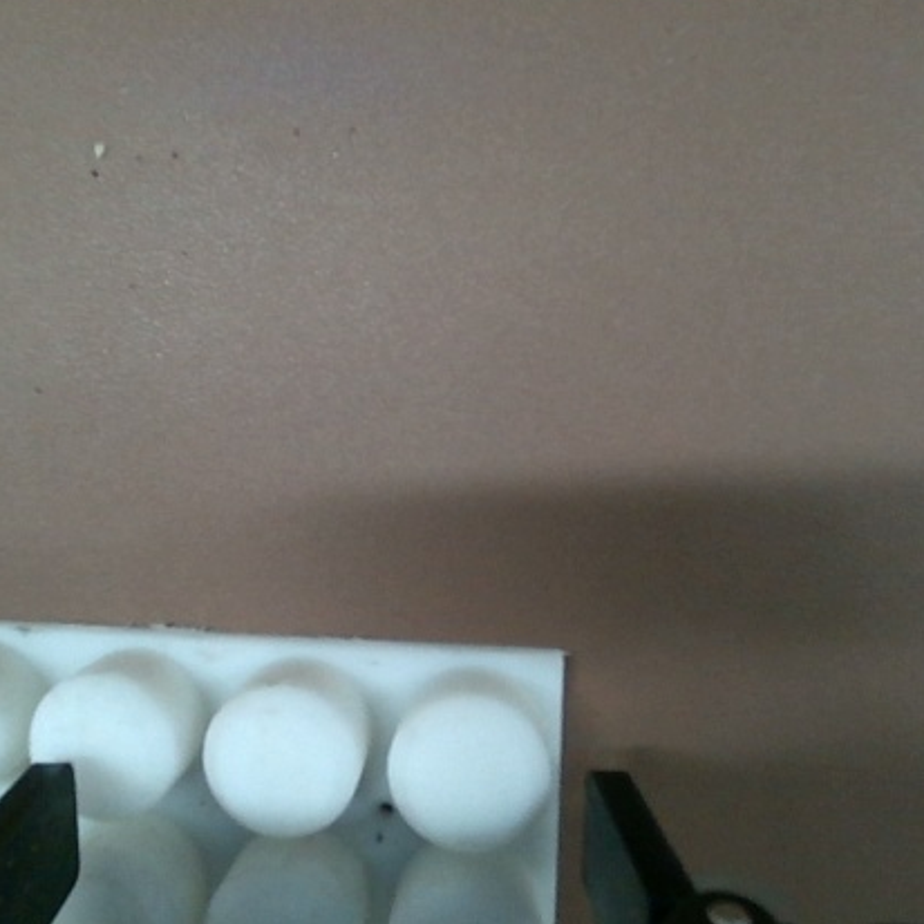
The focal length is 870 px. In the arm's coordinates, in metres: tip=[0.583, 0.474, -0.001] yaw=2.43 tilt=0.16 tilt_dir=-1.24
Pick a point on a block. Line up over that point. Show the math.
Block: pixel (323, 815)
Going straight down, the gripper lands at: (337, 786)
Error right in the picture ≈ 0.002 m
Error up in the picture ≈ 0.003 m
Picture right, in the arm's axes = (cos(yaw), sin(yaw)) = (cos(2.43), sin(2.43)) = (-0.757, 0.653)
Picture up, in the arm's axes = (-sin(yaw), cos(yaw)) = (-0.653, -0.757)
Move = error right × picture right + error up × picture up = 0.002 × (-0.757, 0.653) + 0.003 × (-0.653, -0.757) = (-0.003, -0.001) m
Target = tip + move = (0.583, 0.474) + (-0.003, -0.001) = (0.580, 0.473) m
Distance to move = √((-0.003)² + (-0.001)²) = 0.003 m
Lined up already (within 0.02 m)? 0.003 < 0.02, so yes
